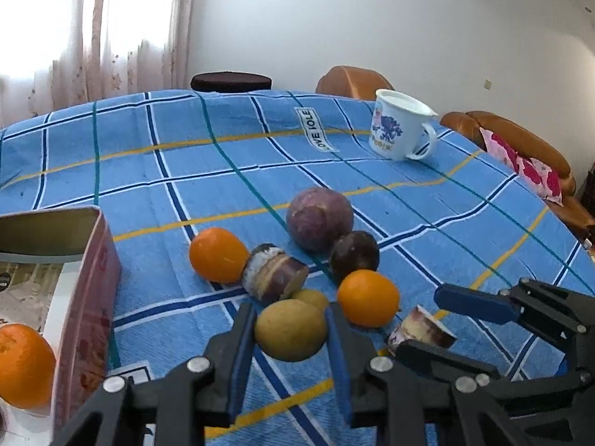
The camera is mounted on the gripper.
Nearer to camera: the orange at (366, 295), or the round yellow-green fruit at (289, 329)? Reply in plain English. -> The round yellow-green fruit is closest.
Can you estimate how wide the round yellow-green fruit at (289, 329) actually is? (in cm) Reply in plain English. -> Around 3cm across.
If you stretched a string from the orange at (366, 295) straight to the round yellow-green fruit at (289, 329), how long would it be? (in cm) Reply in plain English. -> Around 7cm, point to point.
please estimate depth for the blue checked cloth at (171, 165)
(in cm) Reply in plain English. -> 29cm.
